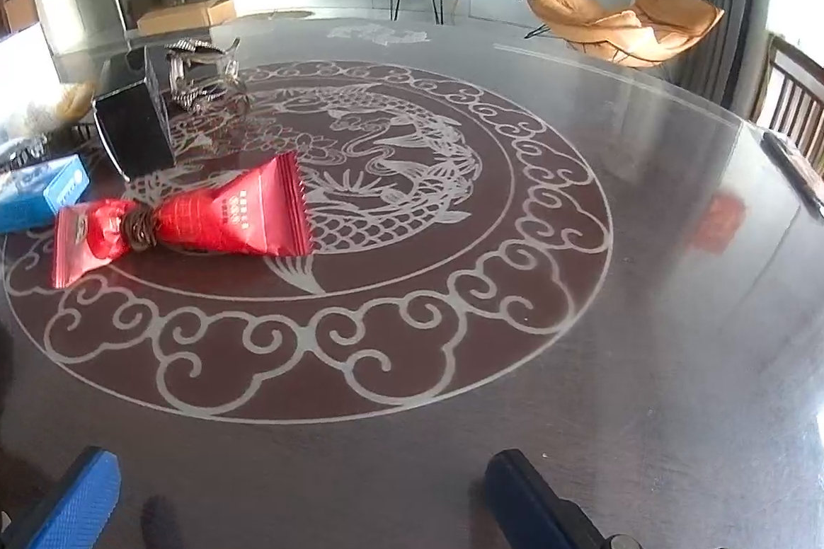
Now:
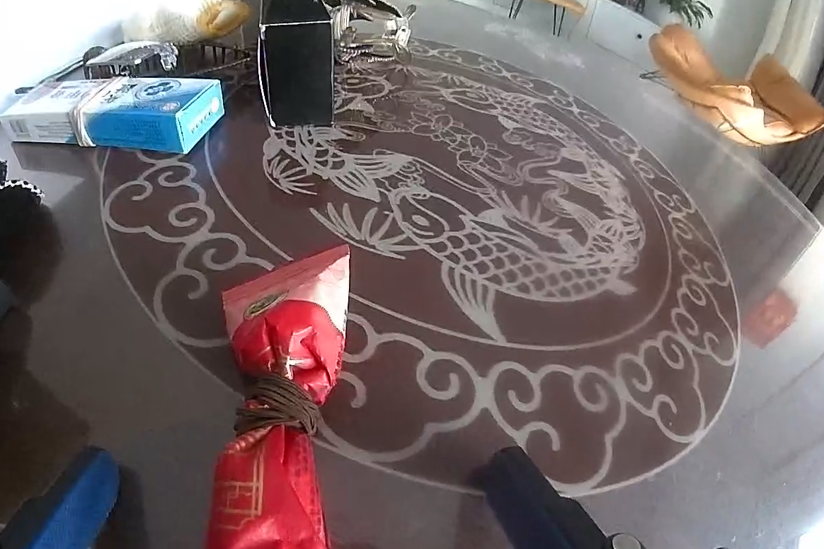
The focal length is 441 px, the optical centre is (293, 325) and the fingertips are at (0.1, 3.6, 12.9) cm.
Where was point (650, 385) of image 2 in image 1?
[493, 291]
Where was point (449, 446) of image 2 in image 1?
[276, 389]
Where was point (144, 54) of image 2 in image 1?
[17, 149]
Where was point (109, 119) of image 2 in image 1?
out of view
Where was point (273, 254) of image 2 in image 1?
[127, 280]
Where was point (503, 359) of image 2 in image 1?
[323, 307]
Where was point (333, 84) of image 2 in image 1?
[171, 131]
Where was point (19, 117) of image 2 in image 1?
out of view
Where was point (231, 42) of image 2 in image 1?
[91, 119]
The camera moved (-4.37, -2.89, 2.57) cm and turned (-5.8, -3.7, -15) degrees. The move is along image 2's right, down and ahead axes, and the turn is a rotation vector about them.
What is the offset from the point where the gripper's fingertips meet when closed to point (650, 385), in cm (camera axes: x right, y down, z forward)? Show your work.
Match in image 1: (493, 291)
Lens distortion: too large to triangulate
Estimated depth ≈ 12.2 cm
Right of the camera ≈ 13.2 cm
Down from the camera ≈ 2.2 cm
Offset = (right, down, depth) - fingertips = (13.2, 2.2, 12.2) - (0.1, 3.6, 12.9) = (13.1, -1.4, -0.7) cm
Between the fingers? no
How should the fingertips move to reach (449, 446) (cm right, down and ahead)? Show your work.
Match in image 1: (276, 389)
Lens distortion: too large to triangulate
Estimated depth ≈ 11.6 cm
Right of the camera ≈ 4.4 cm
Down from the camera ≈ 3.4 cm
Offset = (right, down, depth) - fingertips = (4.4, 3.4, 11.6) - (0.1, 3.6, 12.9) = (4.3, -0.2, -1.3) cm
Between the fingers? maybe
